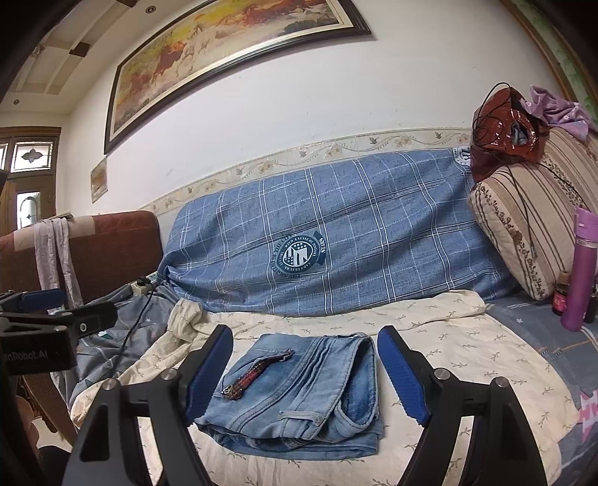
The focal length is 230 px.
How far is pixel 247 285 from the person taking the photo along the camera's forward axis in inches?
24.95

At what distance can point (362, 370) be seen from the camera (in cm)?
27.7

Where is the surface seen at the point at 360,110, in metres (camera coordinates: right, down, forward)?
(0.245, -0.659, 0.804)

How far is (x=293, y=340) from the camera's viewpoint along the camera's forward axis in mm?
346

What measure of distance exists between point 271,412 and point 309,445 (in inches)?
2.38

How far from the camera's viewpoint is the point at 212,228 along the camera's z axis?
0.721 m

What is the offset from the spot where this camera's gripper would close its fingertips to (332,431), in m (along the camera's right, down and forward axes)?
(0.030, 0.136, 0.061)

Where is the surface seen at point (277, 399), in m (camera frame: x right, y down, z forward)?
(-0.031, 0.164, 0.243)

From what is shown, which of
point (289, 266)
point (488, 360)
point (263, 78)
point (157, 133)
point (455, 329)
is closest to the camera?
point (488, 360)

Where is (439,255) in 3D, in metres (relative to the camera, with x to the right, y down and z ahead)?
(0.350, -0.021, 0.516)

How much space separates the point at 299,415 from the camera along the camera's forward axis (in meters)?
0.197

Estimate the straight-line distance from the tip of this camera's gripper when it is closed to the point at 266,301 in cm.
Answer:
50.4

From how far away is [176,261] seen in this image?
28.60 inches

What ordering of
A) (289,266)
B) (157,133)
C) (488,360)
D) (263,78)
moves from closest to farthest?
(488,360) → (289,266) → (263,78) → (157,133)

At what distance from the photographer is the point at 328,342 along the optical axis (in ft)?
1.042

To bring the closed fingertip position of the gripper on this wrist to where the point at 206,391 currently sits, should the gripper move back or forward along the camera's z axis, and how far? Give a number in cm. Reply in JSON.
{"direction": "back", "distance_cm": 5.3}

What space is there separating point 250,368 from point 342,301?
33.2 cm

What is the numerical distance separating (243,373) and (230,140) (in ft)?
3.384

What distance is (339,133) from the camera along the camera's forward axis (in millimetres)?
846

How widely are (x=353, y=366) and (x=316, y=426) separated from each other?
0.388ft

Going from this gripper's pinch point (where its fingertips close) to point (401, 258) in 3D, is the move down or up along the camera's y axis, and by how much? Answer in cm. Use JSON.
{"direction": "up", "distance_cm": 5.1}

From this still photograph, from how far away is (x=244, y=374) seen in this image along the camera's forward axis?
28.2 cm

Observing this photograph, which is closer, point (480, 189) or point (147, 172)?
point (480, 189)

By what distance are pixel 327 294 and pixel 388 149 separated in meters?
0.661

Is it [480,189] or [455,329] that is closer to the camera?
[455,329]

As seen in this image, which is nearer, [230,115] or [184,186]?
[230,115]

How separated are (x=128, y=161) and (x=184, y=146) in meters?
0.565
